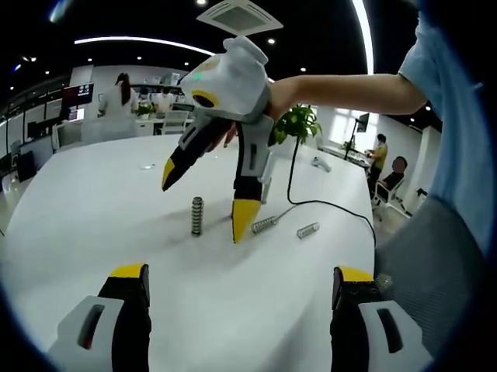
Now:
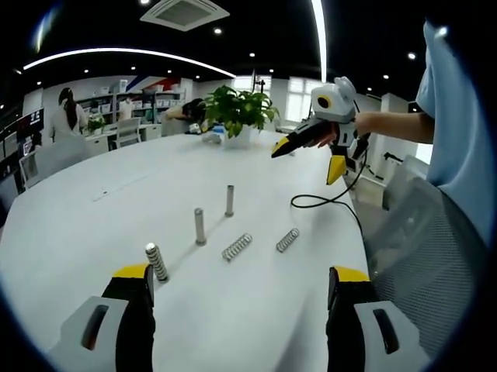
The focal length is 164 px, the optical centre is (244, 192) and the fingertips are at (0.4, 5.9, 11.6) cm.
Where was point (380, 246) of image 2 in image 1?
[388, 257]
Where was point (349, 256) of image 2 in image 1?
[356, 260]
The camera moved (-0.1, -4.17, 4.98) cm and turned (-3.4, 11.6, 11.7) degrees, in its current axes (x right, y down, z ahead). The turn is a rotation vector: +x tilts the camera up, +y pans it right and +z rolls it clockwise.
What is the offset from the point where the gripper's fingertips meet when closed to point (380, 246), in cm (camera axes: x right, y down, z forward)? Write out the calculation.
Match in image 1: (388, 257)
Lens distortion: too large to triangulate
Depth ~ 21.0 cm
Right of the camera ~ 24.9 cm
Down from the camera ~ 10.0 cm
From the fingertips = (right, down, depth) - fingertips = (24.9, 10.0, 21.0) - (0.4, 5.9, 11.6) = (24.5, 4.1, 9.4) cm
Would the fingertips close on that exact spot? no
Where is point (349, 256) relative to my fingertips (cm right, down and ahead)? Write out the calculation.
Match in image 1: (356, 260)
Lens distortion: too large to triangulate
Depth ~ 21.2 cm
Right of the camera ~ 17.1 cm
Down from the camera ~ 10.5 cm
From the fingertips = (right, down, depth) - fingertips = (17.1, 10.5, 21.2) - (0.4, 5.9, 11.6) = (16.7, 4.6, 9.6) cm
Would the fingertips close on that exact spot? no
